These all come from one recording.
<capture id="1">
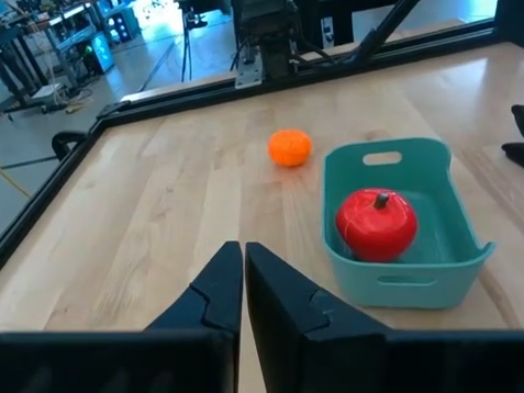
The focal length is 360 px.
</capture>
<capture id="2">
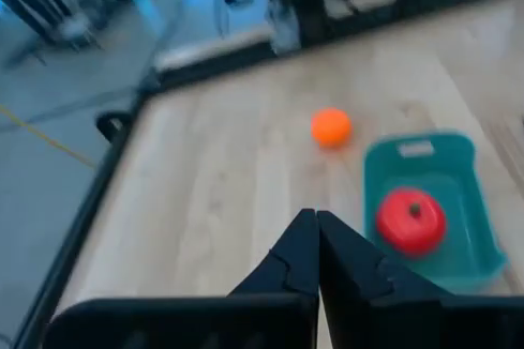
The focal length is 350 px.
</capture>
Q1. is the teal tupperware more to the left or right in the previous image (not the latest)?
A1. right

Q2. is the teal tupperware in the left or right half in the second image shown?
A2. right

